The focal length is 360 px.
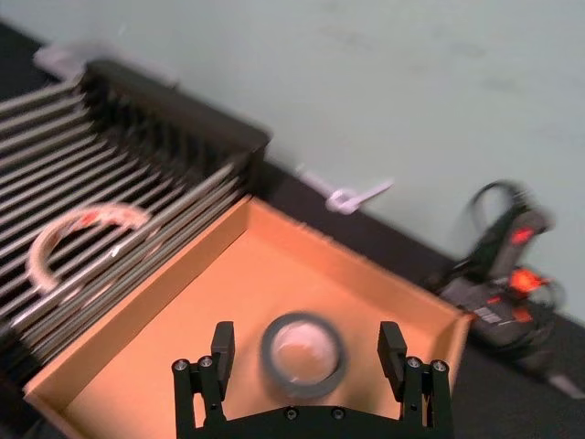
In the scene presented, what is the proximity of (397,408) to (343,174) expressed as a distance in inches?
8.64

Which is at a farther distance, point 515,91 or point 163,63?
point 163,63

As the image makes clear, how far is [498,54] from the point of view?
0.241 m

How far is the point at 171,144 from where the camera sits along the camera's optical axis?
1.159 feet

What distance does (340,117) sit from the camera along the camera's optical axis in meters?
0.338

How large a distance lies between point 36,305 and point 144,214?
13.7cm

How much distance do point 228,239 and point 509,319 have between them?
23.2cm

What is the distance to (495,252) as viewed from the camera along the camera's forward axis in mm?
271

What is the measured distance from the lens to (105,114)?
0.381m

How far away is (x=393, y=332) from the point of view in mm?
171

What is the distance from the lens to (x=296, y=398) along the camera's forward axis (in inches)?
9.32

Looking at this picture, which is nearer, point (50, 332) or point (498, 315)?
point (50, 332)

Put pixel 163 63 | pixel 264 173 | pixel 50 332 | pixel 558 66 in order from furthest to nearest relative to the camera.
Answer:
pixel 163 63 → pixel 264 173 → pixel 558 66 → pixel 50 332

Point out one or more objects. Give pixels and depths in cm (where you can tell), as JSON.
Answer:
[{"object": "small white clip", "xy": [352, 196], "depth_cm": 37.4}, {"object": "silver tape", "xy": [303, 353], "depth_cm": 26.4}, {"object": "black box", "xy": [175, 101], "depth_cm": 32.1}, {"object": "white tape", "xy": [83, 241], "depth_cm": 29.5}, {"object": "cable", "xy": [500, 185]}, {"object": "brown box", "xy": [229, 293], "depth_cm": 29.1}]

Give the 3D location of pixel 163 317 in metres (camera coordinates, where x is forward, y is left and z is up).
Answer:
(0.268, 0.098, -0.069)

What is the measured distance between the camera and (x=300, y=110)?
0.360m

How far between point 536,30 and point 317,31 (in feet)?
0.528

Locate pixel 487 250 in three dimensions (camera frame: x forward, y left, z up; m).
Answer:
(0.284, -0.153, -0.020)
